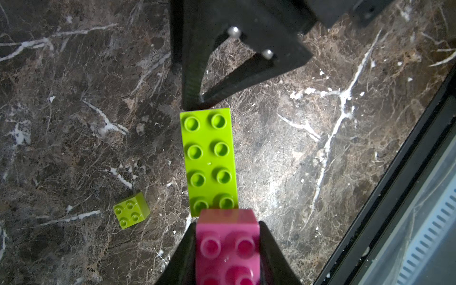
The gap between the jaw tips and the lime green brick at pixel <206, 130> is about 2.2 in.
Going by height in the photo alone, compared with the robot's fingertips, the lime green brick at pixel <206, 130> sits higher.
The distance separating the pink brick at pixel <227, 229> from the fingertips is 1.0 in.
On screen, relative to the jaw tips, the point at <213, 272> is lower.
